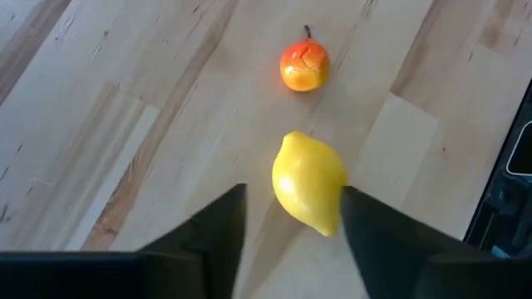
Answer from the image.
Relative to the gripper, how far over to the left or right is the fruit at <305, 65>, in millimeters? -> 12 millimeters right
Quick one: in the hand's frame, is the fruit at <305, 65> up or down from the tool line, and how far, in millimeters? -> 49 millimeters up
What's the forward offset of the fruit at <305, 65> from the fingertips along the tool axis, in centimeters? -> 7 centimeters
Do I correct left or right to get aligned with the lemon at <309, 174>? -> right
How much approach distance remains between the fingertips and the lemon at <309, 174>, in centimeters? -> 4 centimeters
